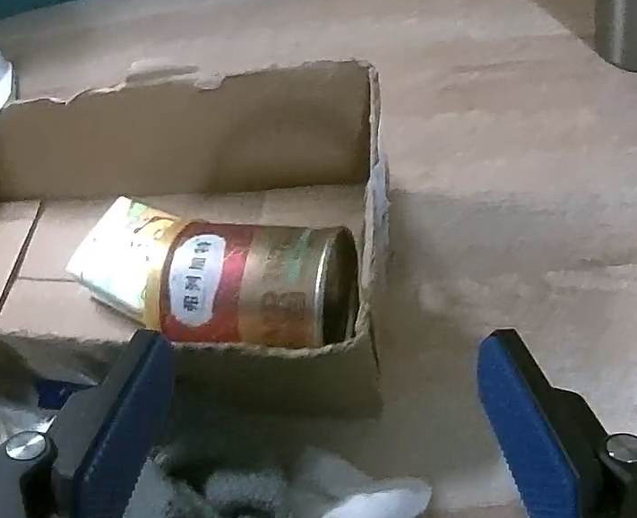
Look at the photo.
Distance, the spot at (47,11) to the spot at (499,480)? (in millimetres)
585 mm
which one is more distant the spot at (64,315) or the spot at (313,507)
The spot at (64,315)
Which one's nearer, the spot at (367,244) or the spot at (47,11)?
The spot at (367,244)
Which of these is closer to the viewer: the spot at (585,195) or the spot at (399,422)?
The spot at (399,422)
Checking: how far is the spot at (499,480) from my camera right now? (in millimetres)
173 mm
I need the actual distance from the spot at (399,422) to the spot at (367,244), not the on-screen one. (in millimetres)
74 mm
